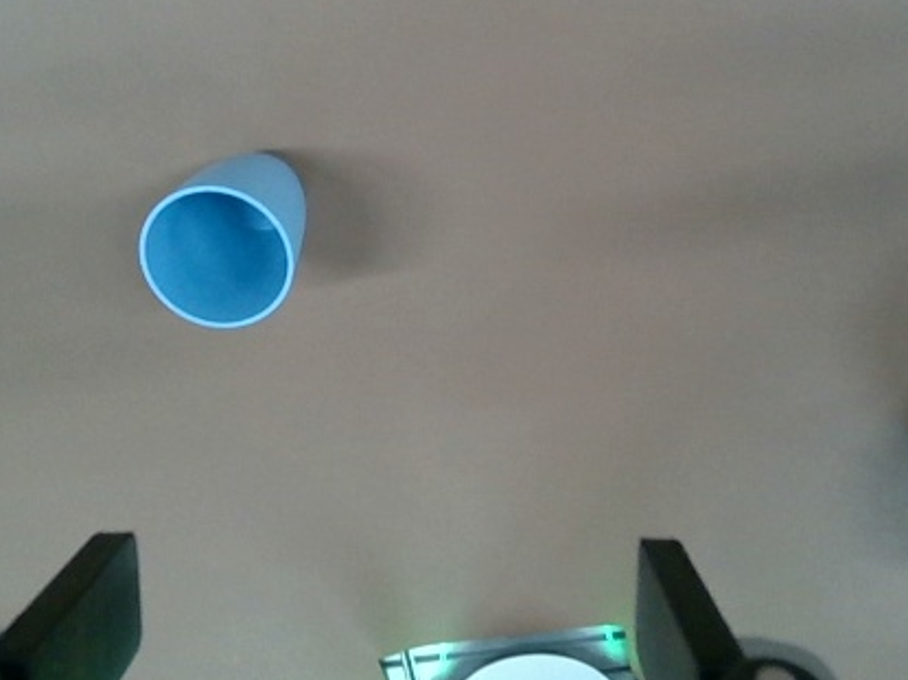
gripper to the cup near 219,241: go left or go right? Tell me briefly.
The cup near 219,241 is positioned to the gripper's left.
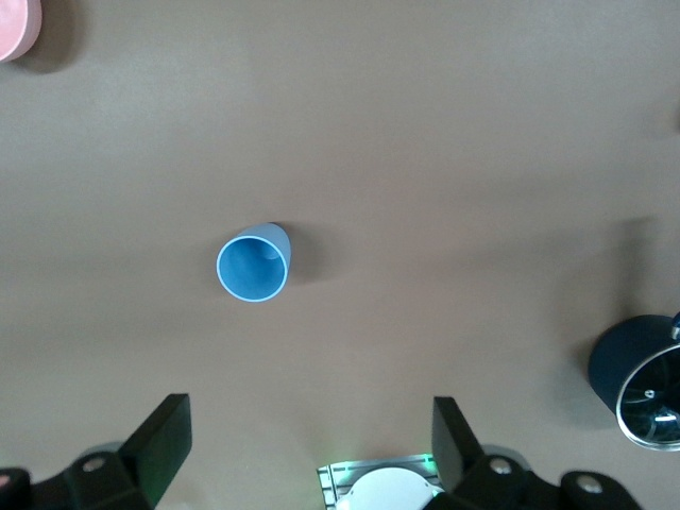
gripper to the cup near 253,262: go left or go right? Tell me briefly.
The cup near 253,262 is positioned to the gripper's left.
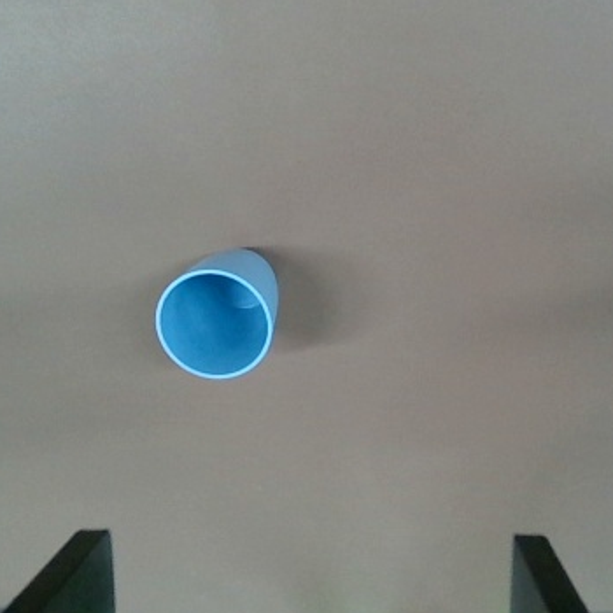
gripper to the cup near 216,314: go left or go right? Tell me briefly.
The cup near 216,314 is positioned to the gripper's left.
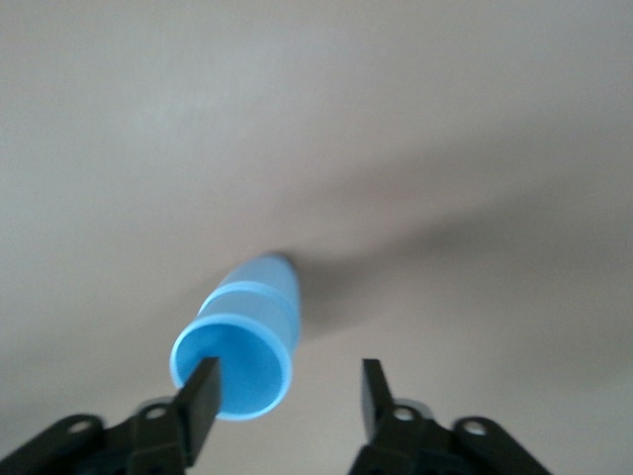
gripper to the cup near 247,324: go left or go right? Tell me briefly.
The cup near 247,324 is positioned to the gripper's left.
